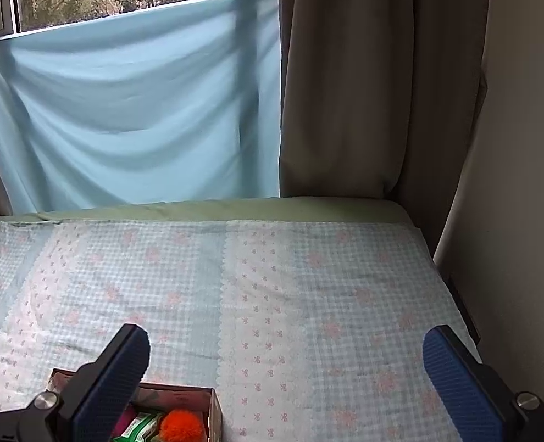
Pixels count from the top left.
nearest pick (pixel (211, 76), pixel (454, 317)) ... Pixel (454, 317).
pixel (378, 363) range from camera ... 59.1 cm.
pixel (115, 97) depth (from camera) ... 102.3 cm.
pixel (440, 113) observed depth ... 83.0 cm.
